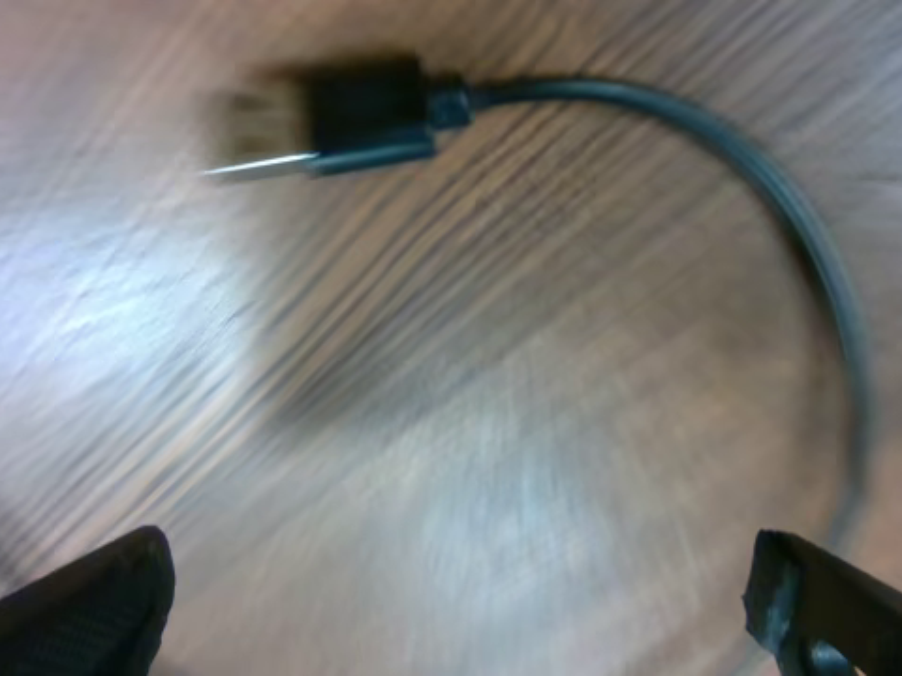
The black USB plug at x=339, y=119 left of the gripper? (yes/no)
yes
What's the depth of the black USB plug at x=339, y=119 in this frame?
about 8.9cm
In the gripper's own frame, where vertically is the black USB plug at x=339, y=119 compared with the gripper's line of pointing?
up by 6.3cm
